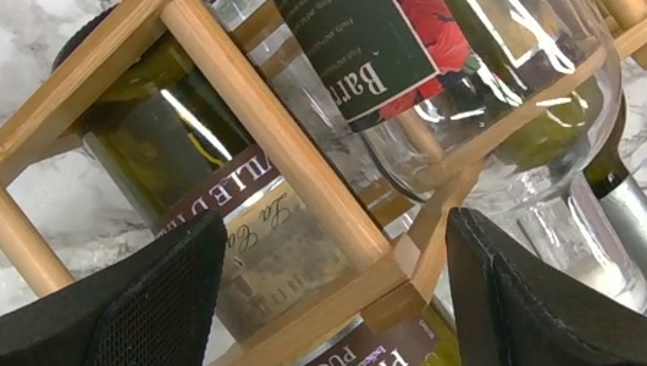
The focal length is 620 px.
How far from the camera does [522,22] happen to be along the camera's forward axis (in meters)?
0.175

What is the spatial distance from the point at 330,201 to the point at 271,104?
34 millimetres

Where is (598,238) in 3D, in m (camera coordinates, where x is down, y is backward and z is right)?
(0.019, -0.210, 0.095)

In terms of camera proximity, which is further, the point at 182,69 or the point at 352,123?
the point at 182,69

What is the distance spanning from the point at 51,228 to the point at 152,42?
0.212 meters

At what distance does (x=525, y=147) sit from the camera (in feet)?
0.607

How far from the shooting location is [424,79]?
0.177 metres

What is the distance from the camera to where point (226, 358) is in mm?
219

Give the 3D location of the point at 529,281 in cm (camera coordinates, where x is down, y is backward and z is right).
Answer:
(1.5, -9.6, 3.2)

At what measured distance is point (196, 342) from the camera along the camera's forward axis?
127 mm

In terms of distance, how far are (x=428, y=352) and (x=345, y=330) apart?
0.034 m

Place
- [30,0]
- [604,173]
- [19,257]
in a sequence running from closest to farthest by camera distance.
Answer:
[19,257], [604,173], [30,0]

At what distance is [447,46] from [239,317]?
11.9 cm

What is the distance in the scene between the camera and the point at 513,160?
0.187 metres

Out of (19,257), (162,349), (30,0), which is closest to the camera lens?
(162,349)

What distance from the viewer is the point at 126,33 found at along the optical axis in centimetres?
19.0

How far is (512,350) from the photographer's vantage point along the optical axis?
0.300 feet

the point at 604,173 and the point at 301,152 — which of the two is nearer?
the point at 301,152

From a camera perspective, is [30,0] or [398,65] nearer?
[398,65]

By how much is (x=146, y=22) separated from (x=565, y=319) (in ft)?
0.502

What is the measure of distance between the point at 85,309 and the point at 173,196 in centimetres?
13.8

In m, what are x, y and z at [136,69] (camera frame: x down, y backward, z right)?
(-0.040, -0.221, -0.065)

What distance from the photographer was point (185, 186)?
0.223m
